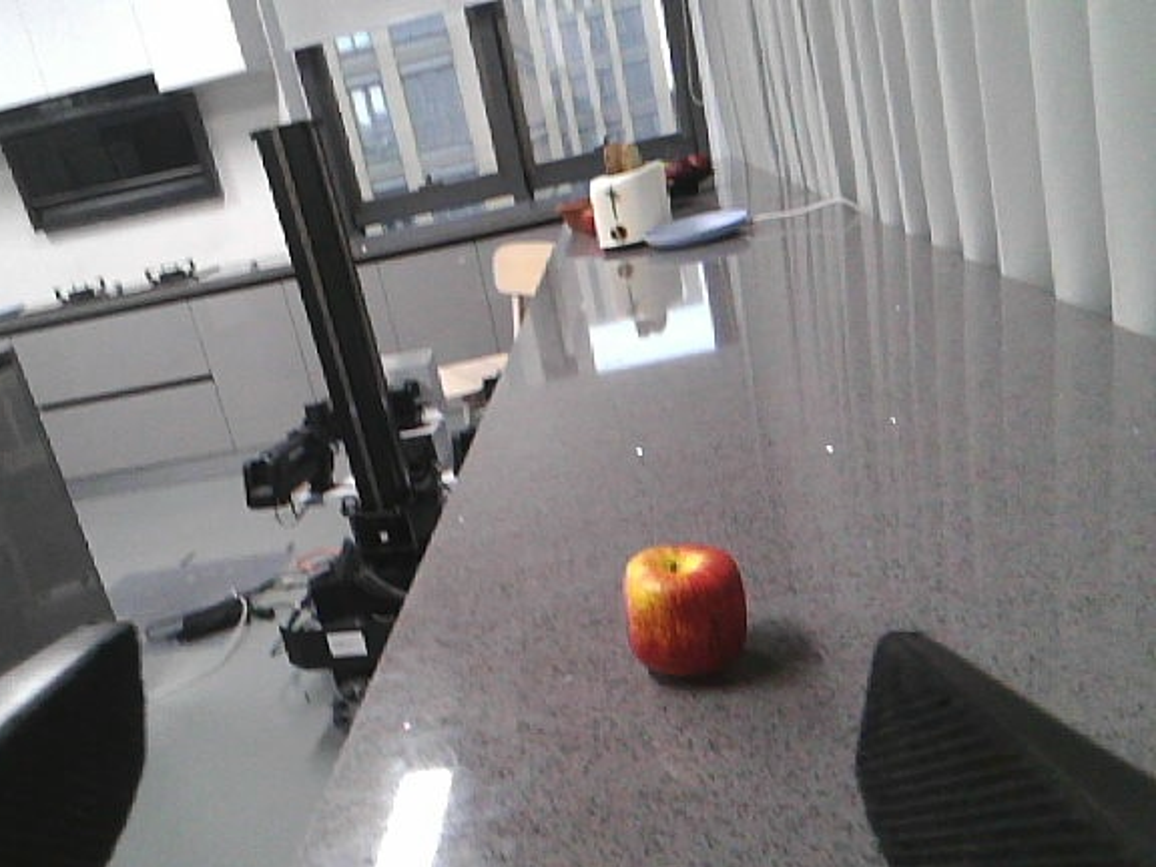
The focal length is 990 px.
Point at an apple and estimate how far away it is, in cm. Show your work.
Location: (685, 593)
Edge pixels: (685, 544), (685, 675)
Span in the image = 675 - 544 = 131 px
Real span: about 7.2 cm
Depth = focal length * real span / span in the image = 990 * 7.2 / 131 = 54.4 cm
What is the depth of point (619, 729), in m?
0.524
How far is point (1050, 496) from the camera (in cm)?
67.1
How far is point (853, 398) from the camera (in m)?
0.953
